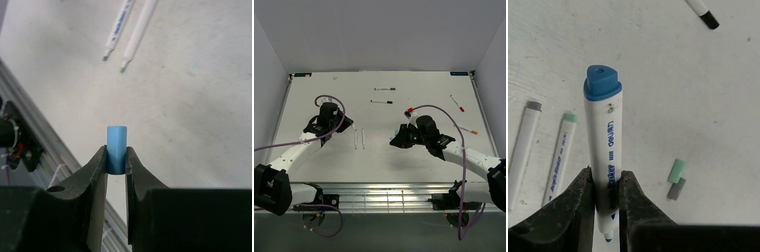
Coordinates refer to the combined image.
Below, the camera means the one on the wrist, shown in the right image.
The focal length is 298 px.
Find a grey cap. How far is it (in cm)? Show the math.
Location: (674, 190)
Edges: (670, 199), (681, 178)
Span in pixels = sqrt((681 - 670)^2 + (199 - 178)^2) = 24 px
Physical span ≈ 3.2 cm
Distance from the camera = focal length * physical span / span in pixels = 298 * 3.2 / 24 = 39.7 cm
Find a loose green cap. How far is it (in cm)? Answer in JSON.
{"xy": [677, 170], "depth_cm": 38.2}
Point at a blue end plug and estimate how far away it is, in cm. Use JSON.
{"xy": [602, 83], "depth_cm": 10.0}
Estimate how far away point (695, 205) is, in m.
0.433
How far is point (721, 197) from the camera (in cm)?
47.6
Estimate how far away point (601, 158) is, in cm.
11.9
